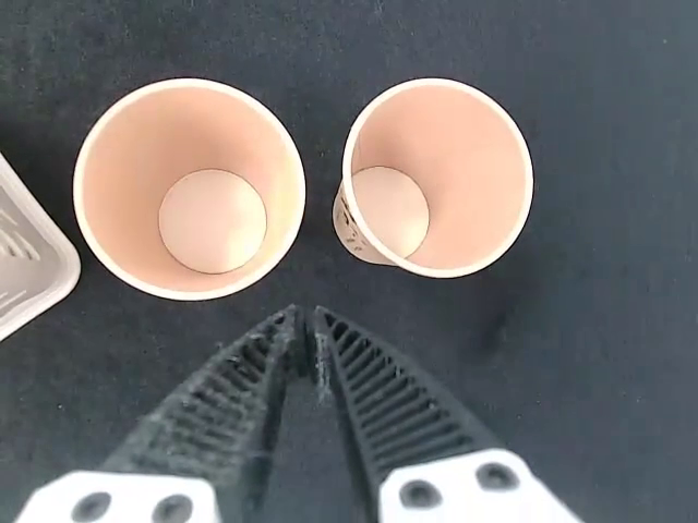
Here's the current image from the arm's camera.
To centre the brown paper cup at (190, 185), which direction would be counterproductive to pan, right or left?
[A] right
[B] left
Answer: [A]
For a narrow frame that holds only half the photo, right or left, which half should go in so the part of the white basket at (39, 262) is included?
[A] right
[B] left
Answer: [B]
